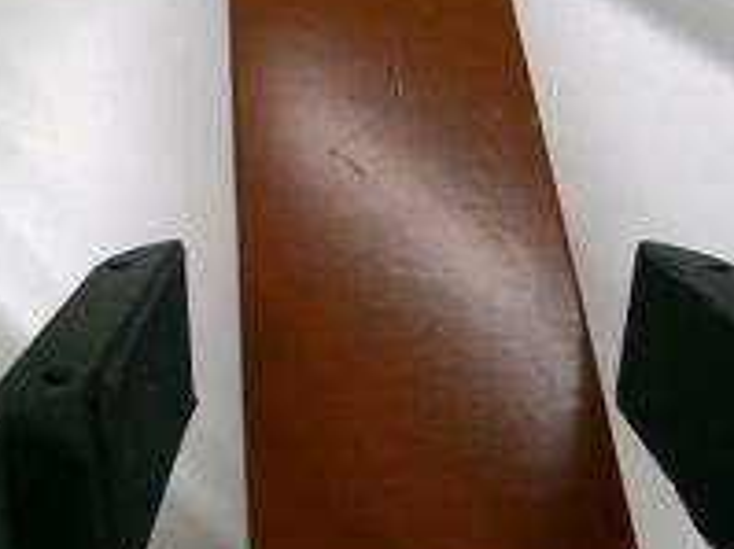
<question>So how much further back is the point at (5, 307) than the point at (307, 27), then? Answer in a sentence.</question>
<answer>Behind the point at (307, 27), at a greater camera distance, sits the point at (5, 307), by 6.0 centimetres.</answer>
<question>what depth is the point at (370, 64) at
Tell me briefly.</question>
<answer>The scene depth at the point at (370, 64) is 10.6 centimetres.</answer>
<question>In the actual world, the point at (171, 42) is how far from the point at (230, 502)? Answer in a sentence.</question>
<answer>The point at (171, 42) and the point at (230, 502) are 11.4 centimetres apart.</answer>
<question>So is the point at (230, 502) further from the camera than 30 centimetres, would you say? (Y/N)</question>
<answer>N</answer>
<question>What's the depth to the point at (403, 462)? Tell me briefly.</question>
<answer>The depth of the point at (403, 462) is 8.2 centimetres.</answer>
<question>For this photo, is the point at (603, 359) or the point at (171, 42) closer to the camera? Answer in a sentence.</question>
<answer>Between the point at (603, 359) and the point at (171, 42), the lens is nearest to the point at (603, 359).</answer>
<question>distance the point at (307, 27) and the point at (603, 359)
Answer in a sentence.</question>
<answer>Measured point to point, the point at (307, 27) and the point at (603, 359) are 9.6 centimetres apart.</answer>
